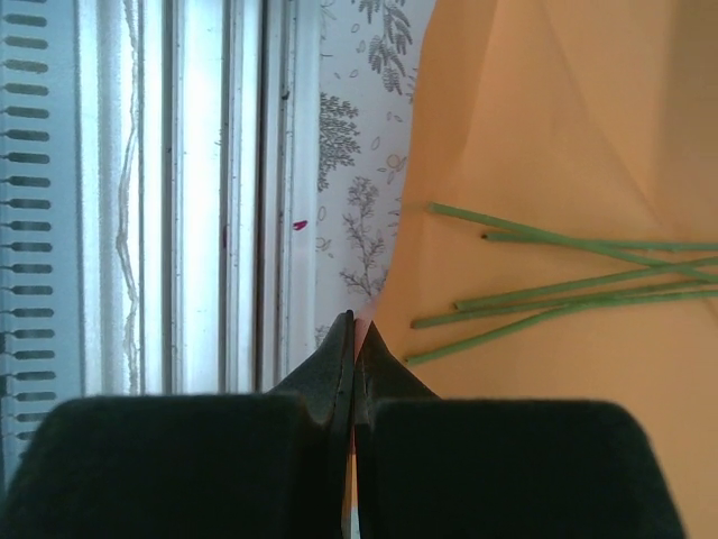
Say whether pixel (610, 455) sits closer to the lens than pixel (269, 70) does. Yep
does pixel (175, 254) exceed 200 millimeters in distance from the camera Yep
Determine whether pixel (167, 71) is positioned farther from the camera than pixel (532, 362). Nope
Tell me how far into the scene pixel (295, 101) sits, measured from the camera. 243 millimeters
Between pixel (532, 362) and pixel (269, 70), how far is it? 239 millimeters
Looking at this photo, what's the depth of pixel (126, 147)? 228 millimeters
Please determine how far apart pixel (295, 101) and pixel (610, 455) are. 242 millimeters
